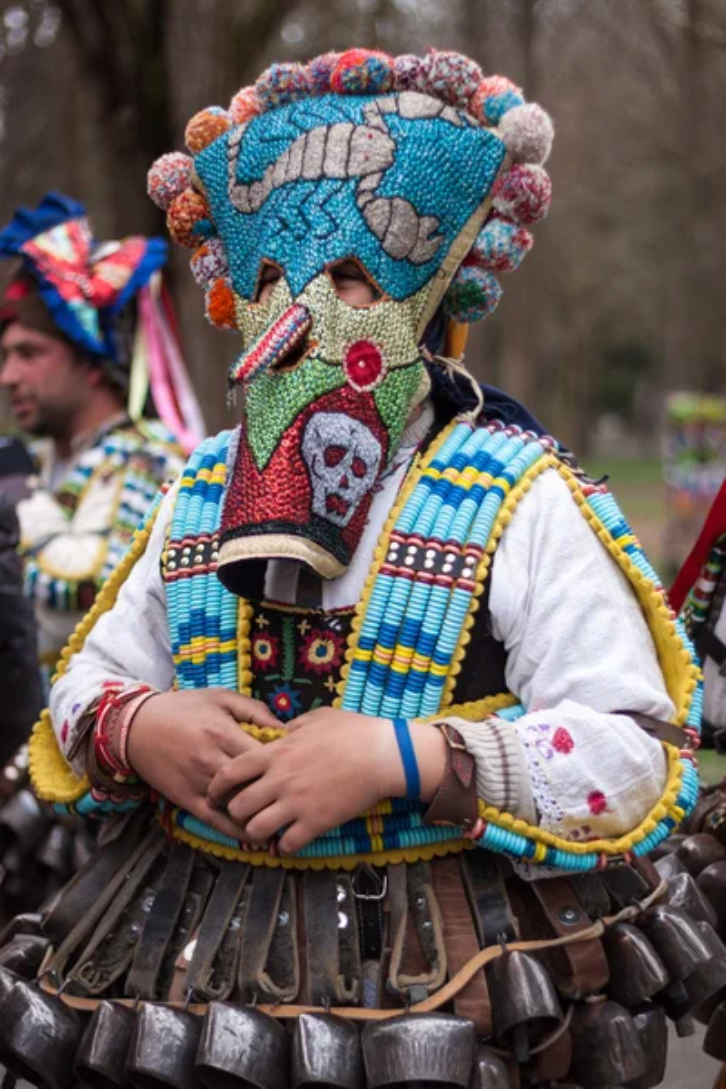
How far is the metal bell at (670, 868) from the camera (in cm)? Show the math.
Edges: (658, 873), (680, 860)
Actual size ≈ 4.8 cm
Apparent size = √((680 − 658)² + (873 − 860)²) = 26 px
Focal length ≈ 1350 px
Distance from the camera = focal length × actual size ÷ apparent size = 1350 × 4.8 ÷ 26 = 249.2 cm
